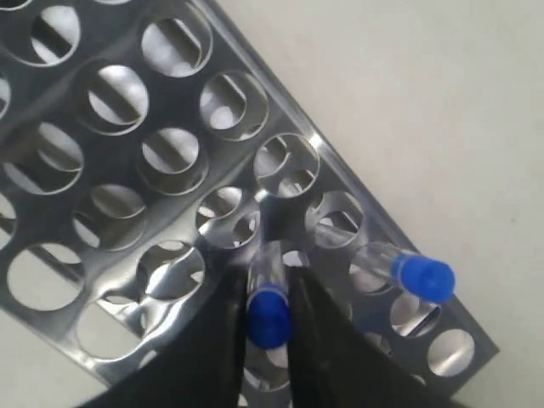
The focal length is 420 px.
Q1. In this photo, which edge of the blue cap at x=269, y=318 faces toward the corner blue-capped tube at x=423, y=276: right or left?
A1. right

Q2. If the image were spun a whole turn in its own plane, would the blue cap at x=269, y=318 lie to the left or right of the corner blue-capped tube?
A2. left

